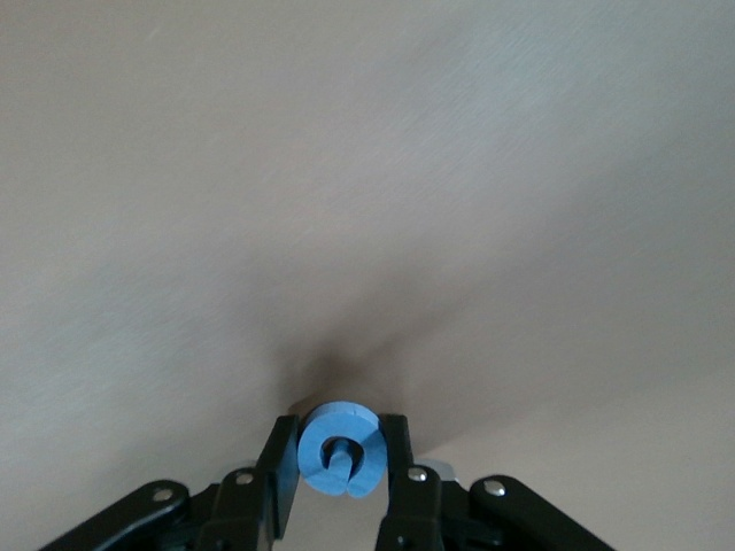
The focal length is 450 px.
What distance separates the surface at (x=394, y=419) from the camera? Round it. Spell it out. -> fifteen centimetres
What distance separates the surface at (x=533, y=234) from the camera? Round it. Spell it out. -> fifteen centimetres
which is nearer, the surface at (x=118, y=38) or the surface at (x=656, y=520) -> the surface at (x=118, y=38)
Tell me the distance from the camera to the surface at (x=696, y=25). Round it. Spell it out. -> fourteen centimetres
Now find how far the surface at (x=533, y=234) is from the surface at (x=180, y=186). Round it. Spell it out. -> twelve centimetres
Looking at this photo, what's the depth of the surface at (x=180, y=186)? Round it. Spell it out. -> fifteen centimetres
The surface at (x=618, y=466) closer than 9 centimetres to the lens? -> no
